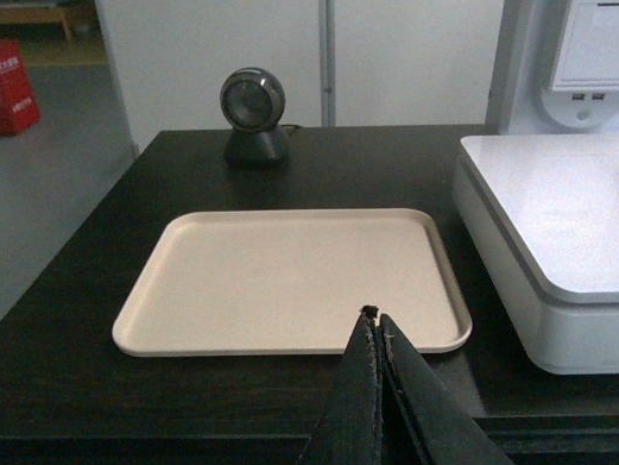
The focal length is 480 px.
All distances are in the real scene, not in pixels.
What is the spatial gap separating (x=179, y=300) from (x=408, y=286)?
0.215 metres

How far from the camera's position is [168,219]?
58.7 cm

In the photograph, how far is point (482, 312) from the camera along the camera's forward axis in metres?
0.417

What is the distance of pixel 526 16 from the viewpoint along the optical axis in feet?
1.794

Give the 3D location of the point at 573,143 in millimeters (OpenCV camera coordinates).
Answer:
(291, -99, 512)

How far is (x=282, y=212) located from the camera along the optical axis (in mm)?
568

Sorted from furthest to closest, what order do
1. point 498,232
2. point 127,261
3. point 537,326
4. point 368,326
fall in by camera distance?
point 127,261
point 498,232
point 537,326
point 368,326

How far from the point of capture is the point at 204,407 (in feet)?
1.165

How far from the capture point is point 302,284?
1.524 feet

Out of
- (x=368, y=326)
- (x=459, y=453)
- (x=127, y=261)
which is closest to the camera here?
(x=459, y=453)

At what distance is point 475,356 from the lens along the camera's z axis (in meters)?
0.376

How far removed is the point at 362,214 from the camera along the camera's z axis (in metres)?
0.557

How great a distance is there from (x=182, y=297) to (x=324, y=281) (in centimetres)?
13.6

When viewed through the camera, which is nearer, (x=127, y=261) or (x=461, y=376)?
(x=461, y=376)

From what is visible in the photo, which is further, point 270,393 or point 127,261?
point 127,261

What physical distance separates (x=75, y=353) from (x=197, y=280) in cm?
12.4

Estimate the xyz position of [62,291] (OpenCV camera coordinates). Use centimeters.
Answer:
(-24.2, 5.8, 47.7)

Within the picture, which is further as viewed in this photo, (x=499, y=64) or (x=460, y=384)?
(x=499, y=64)

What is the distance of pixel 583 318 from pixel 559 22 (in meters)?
0.368

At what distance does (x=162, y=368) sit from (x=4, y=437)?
4.75 inches

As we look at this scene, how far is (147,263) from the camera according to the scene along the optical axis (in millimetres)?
482

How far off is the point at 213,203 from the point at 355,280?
0.239 metres

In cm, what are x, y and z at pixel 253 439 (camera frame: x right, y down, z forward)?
(-4.0, 14.9, 34.4)
